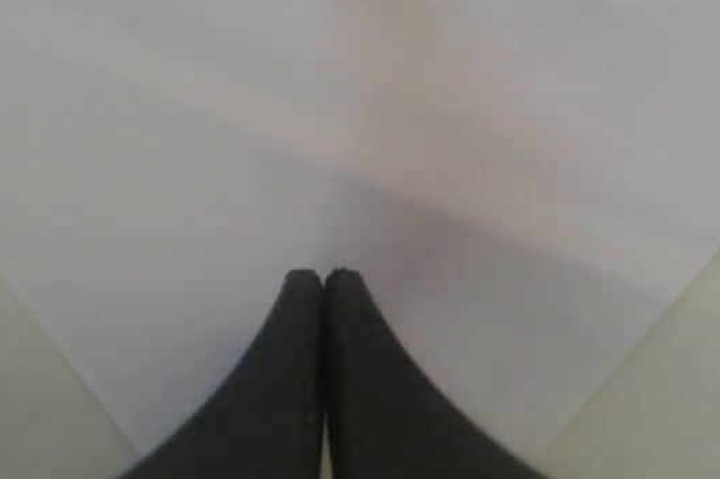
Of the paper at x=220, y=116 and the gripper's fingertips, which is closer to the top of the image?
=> The paper at x=220, y=116.
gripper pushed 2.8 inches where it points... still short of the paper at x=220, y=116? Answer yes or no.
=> No.
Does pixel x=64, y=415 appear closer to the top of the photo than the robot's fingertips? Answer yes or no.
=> No.
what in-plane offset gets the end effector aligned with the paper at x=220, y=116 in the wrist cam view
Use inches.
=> Left 0.8 inches, up 1.0 inches.
